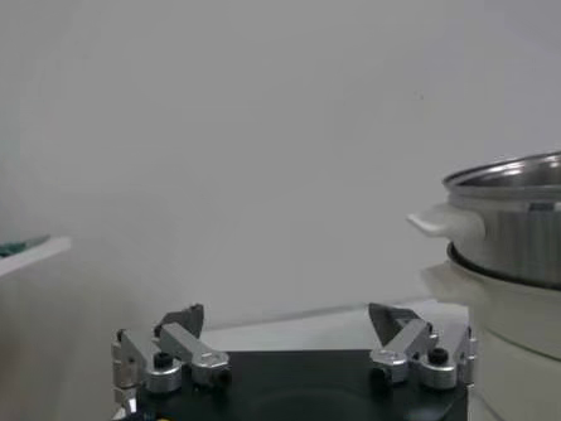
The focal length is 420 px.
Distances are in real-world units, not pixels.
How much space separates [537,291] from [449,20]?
0.49 meters

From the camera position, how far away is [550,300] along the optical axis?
29.6cm

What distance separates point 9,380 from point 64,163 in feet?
1.42

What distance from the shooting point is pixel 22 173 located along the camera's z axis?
2.334 feet

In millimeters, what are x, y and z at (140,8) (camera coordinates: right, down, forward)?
(-229, -329, 666)

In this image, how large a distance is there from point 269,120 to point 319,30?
0.519ft

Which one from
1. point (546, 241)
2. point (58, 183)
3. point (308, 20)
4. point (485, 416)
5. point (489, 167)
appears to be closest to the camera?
point (546, 241)

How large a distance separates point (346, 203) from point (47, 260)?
1.768 ft

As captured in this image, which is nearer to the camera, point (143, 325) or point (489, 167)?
point (489, 167)

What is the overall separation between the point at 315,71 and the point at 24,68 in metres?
0.50

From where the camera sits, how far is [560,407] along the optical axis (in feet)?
1.01

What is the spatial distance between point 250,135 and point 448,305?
1.354 ft

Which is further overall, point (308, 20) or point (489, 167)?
point (308, 20)

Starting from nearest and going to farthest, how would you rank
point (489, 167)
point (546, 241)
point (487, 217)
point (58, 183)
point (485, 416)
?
point (546, 241)
point (487, 217)
point (485, 416)
point (489, 167)
point (58, 183)

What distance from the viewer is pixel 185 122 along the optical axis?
0.68m

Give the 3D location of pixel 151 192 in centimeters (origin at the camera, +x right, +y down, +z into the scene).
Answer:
(-22.0, -3.1, 70.1)

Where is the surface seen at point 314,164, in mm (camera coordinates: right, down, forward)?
(55, -75, 679)

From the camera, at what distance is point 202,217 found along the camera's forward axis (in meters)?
0.70

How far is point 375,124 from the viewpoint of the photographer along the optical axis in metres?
0.66

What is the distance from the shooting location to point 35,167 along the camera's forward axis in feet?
2.33

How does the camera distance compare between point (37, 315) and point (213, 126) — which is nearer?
point (213, 126)

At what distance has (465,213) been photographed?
350 millimetres

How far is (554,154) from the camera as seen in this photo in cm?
48.6
